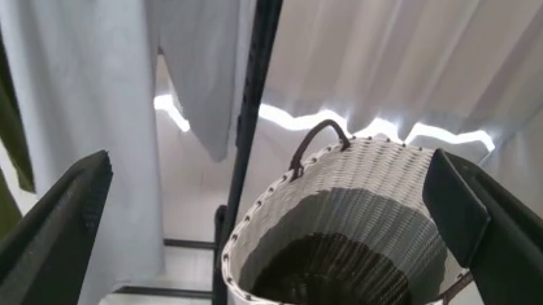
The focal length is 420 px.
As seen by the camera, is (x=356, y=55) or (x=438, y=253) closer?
(x=438, y=253)

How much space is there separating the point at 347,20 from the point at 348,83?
9.51 inches

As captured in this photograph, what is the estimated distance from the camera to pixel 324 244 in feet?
3.422

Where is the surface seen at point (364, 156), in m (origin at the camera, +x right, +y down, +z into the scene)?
(0.183, 0.008, 0.854)

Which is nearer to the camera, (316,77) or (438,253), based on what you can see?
(438,253)

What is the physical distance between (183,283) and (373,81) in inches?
36.68

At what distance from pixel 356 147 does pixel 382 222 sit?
0.793ft

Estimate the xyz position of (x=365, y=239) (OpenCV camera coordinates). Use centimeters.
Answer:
(22.4, 20.9, 101.6)

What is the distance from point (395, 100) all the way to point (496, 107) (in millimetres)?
384

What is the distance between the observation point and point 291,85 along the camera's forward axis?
59.05 inches

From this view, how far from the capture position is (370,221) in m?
0.979

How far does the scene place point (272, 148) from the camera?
1.465 m

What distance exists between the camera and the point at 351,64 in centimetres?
144.7

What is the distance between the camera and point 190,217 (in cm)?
117.8

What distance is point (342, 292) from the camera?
109.2cm

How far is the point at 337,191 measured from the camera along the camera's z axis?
0.915 metres

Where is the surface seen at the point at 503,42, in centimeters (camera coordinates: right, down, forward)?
(73.4, -35.0, 140.3)

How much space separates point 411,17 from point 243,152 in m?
0.855

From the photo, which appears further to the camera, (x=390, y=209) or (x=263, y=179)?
(x=263, y=179)

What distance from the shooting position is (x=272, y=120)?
62.18 inches

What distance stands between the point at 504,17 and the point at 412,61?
11.17 inches
